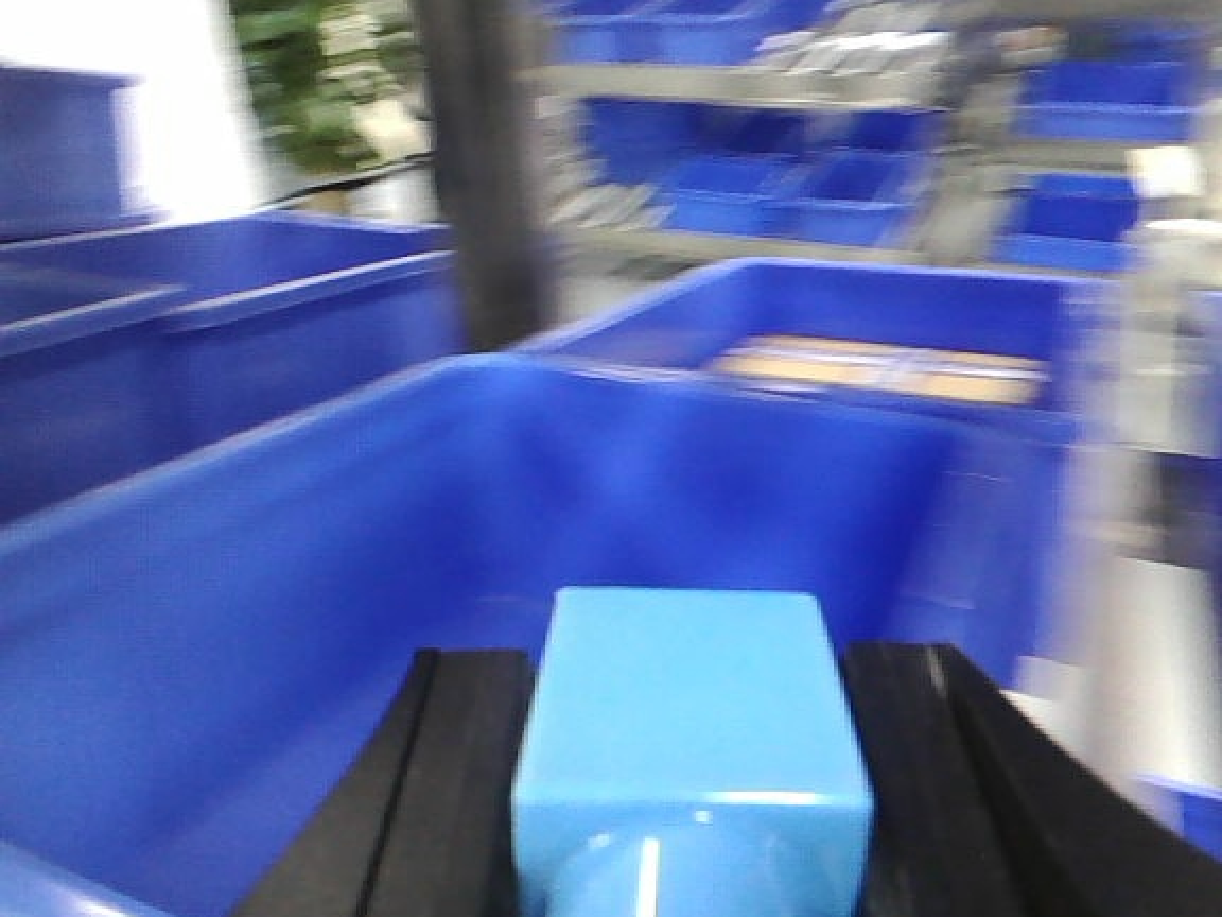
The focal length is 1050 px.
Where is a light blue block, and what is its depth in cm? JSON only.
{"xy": [694, 797], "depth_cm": 9.0}
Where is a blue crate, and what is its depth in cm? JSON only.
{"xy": [58, 113], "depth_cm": 111.1}
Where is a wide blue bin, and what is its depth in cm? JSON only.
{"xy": [215, 620], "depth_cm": 46.1}
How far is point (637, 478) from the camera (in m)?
0.609
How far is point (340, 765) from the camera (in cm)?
52.5
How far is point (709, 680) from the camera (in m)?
0.103
